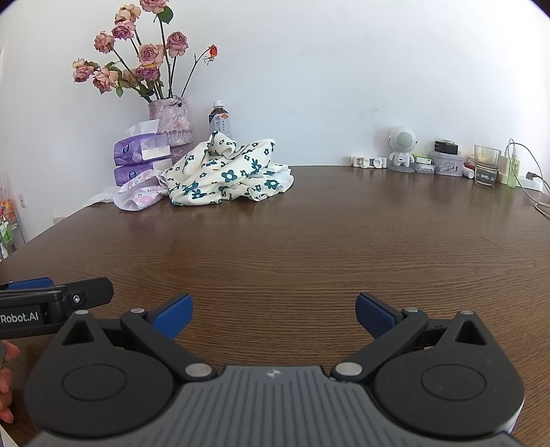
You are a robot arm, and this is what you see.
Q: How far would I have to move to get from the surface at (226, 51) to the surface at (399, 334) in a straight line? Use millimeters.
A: 837 millimeters
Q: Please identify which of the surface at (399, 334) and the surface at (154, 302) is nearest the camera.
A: the surface at (399, 334)
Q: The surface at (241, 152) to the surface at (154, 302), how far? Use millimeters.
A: 397 millimeters
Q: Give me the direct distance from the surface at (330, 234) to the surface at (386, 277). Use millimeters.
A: 104 millimeters
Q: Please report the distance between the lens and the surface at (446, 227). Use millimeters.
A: 304 millimeters
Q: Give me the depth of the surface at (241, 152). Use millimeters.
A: 522 millimeters
